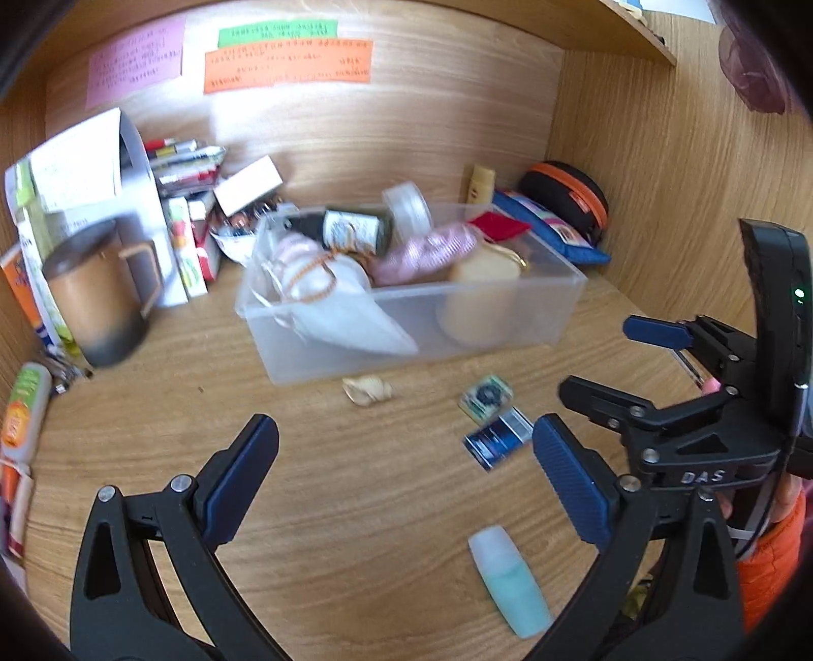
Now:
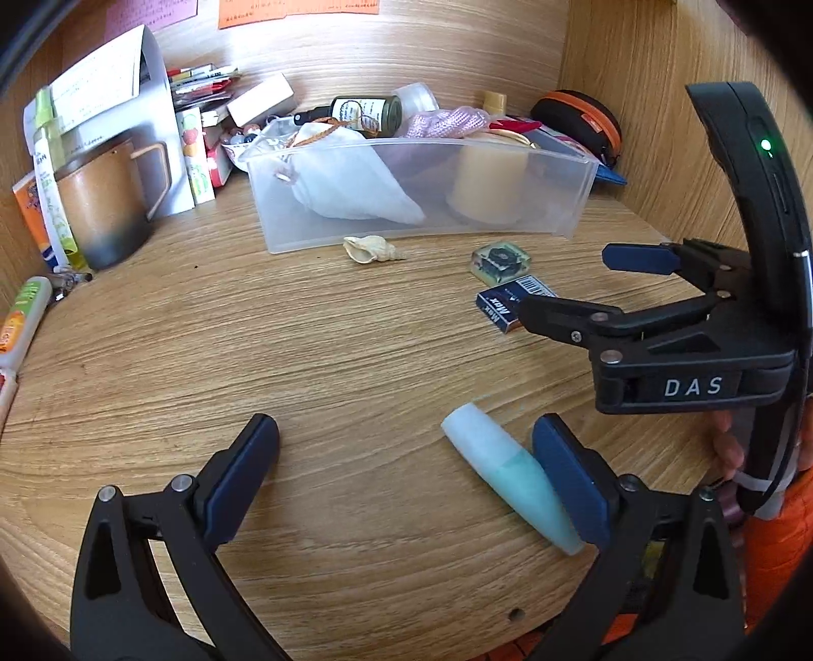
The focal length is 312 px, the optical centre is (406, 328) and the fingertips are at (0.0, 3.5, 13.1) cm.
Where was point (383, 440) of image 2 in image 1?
[394, 570]
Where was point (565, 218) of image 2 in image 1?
[551, 329]
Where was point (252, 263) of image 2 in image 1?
[256, 393]
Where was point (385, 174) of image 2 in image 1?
[381, 319]
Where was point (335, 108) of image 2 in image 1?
[326, 222]
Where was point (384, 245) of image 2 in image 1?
[381, 387]
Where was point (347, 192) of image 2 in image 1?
[344, 335]
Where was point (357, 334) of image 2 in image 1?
[364, 481]
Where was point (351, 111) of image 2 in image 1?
[344, 231]
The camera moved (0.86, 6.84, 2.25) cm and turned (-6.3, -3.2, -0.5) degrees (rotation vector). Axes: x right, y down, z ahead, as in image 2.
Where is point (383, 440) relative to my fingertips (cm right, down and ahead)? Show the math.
In image 1: (394, 570)
Lens distortion: too large to triangulate
Depth ≈ 11.7 cm
Right of the camera ≈ -0.9 cm
Down from the camera ≈ 4.4 cm
Offset = (right, down, depth) − fingertips = (-0.9, 4.4, 11.7) − (0.0, 3.5, 13.1) = (-0.9, 0.9, -1.4) cm
Would closing now pinch that exact spot? yes
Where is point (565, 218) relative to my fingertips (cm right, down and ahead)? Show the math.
In image 1: (551, 329)
Lens distortion: too large to triangulate
Depth ≈ 23.3 cm
Right of the camera ≈ 13.8 cm
Down from the camera ≈ -9.5 cm
Offset = (right, down, depth) − fingertips = (13.8, -9.5, 23.3) − (0.0, 3.5, 13.1) = (13.8, -13.0, 10.2) cm
Would closing now pinch that exact spot? no
